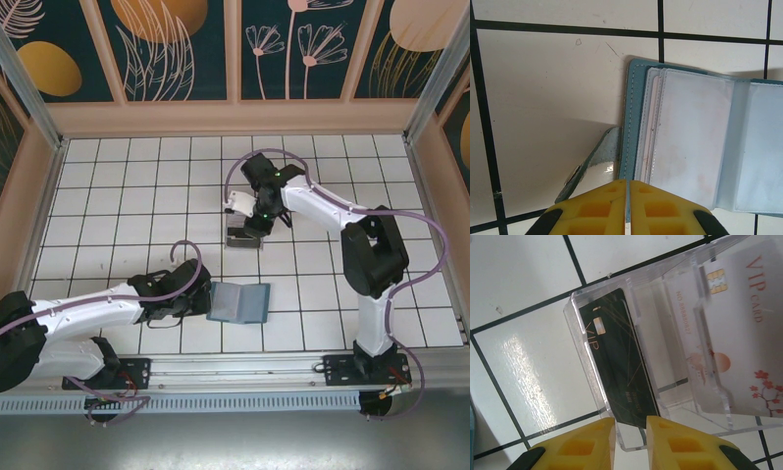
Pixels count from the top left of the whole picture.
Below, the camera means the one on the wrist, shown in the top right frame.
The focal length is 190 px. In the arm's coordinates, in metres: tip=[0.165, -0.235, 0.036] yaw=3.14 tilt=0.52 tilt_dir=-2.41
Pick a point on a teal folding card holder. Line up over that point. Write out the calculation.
Teal folding card holder: pixel (690, 142)
Spot straight below the gripper: (609, 168)
Gap right in the picture ≈ 0.056 m
Gap up in the picture ≈ 0.013 m
Picture right, in the arm's axes = (cos(yaw), sin(yaw)) = (cos(3.14), sin(3.14)) = (-1.000, 0.002)
Picture up, in the arm's axes = (-sin(yaw), cos(yaw)) = (-0.002, -1.000)
Move = gap right * picture right + gap up * picture up = 0.056 * (-1.000, 0.002) + 0.013 * (-0.002, -1.000) = (-0.056, -0.013) m
New position = tip + move = (0.165, -0.235) + (-0.056, -0.013) = (0.109, -0.248) m
Distance to move = sqrt((-0.056)^2 + (-0.013)^2) = 0.057 m
Lined up before the move (within 0.02 m)? 0.057 >= 0.02, so no
